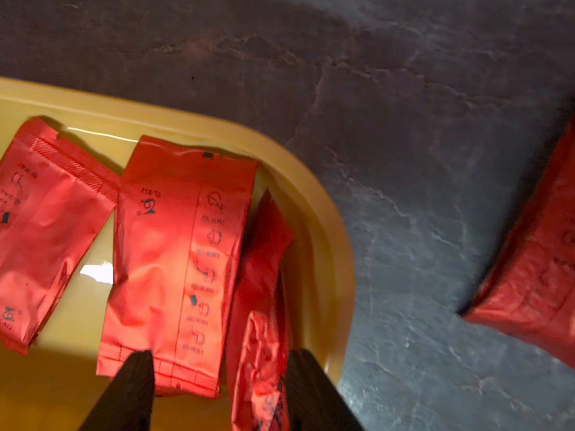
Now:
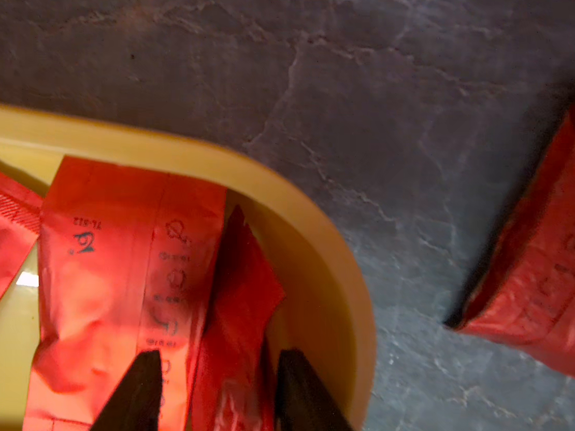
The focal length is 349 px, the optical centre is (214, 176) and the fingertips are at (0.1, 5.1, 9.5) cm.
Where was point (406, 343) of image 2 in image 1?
[421, 329]
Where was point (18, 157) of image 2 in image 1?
[104, 146]
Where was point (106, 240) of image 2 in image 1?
[164, 205]
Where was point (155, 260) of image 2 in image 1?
[198, 222]
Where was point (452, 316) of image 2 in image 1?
[464, 306]
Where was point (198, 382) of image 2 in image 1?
[231, 323]
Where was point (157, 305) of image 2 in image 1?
[200, 258]
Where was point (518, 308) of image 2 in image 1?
[520, 296]
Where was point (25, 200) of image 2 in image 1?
[107, 177]
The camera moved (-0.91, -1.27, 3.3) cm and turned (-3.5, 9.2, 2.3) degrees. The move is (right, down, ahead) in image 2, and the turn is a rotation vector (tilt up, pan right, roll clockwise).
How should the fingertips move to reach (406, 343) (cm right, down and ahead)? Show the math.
Match in image 1: (421, 329)
Lens distortion: small
With the camera's turn undone = (421, 329) rotated by (3.5, -9.2, -2.3) degrees = (352, 287)
Shift in y = 287 - 343 = -56 px
Pixels from centre = 287 - 176 = 111 px
Depth = (focal length × move down - pixels from centre × move ahead) / shift = (349 × (-1.27) - 111 × 3.3) / (-56) = (-443.23 - 366.3) / (-56) = -809.53 / (-56) = 14.5 cm
Right of the camera ≈ 8.1 cm
Down from the camera ≈ 6.4 cm
Offset = (right, down, depth) - fingertips = (8.1, 6.4, 14.5) - (0.1, 5.1, 9.5) = (8.0, 1.3, 5.0) cm
Would closing now pinch that exact spot? no
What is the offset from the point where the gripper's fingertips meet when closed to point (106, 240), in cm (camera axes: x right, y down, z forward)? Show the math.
Match in image 1: (164, 205)
Lens distortion: small
With the camera's turn undone = (164, 205) rotated by (3.5, -9.2, -2.3) degrees = (106, 187)
Shift in y = 187 - 240 = -53 px
Pixels from centre = 187 - 176 = 11 px
Depth = (focal length × move down - pixels from centre × move ahead) / shift = (349 × (-1.27) - 11 × 3.3) / (-53) = (-443.23 - 36.3) / (-53) = -479.53 / (-53) = 9.0 cm
Right of the camera ≈ -2.8 cm
Down from the camera ≈ 1.5 cm
Offset = (right, down, depth) - fingertips = (-2.8, 1.5, 9.0) - (0.1, 5.1, 9.5) = (-2.9, -3.6, -0.5) cm
Would closing now pinch that exact spot? no
